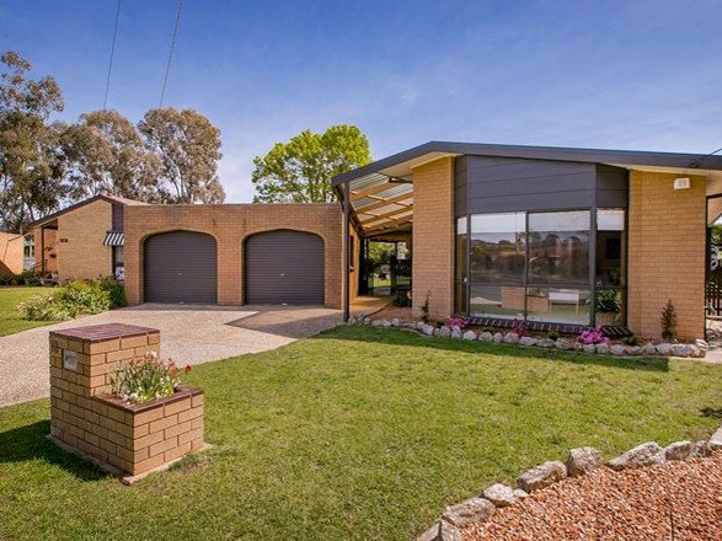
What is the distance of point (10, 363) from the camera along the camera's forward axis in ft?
24.2

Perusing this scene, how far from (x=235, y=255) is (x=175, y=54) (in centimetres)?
821

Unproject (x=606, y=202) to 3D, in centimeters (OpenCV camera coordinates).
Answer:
(488, -136, 827)

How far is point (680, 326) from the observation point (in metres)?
7.93

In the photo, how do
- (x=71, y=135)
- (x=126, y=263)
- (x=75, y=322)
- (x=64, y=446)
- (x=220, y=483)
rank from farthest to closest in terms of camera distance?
(x=71, y=135)
(x=126, y=263)
(x=75, y=322)
(x=64, y=446)
(x=220, y=483)

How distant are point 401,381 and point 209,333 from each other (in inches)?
233

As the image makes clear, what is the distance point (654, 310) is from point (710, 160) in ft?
9.42

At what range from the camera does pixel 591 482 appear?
3.03 metres

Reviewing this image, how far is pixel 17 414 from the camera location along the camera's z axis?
473 cm

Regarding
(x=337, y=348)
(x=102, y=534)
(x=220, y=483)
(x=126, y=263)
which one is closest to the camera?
(x=102, y=534)

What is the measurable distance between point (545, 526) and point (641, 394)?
354 cm

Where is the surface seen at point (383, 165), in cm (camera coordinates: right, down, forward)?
(55, -260, 1031)

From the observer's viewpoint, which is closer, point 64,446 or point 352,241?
point 64,446

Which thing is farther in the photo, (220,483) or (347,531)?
(220,483)

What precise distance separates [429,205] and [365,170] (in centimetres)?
186

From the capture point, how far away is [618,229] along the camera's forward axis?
8.38 metres

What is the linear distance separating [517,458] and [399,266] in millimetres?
15138

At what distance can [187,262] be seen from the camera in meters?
16.2

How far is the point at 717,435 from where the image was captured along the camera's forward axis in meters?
3.92

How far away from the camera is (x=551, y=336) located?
8.07m

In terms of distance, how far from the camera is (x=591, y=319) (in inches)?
329

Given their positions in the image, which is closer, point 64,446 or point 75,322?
point 64,446

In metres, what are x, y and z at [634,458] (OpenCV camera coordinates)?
(2.15, 1.48, 3.28)
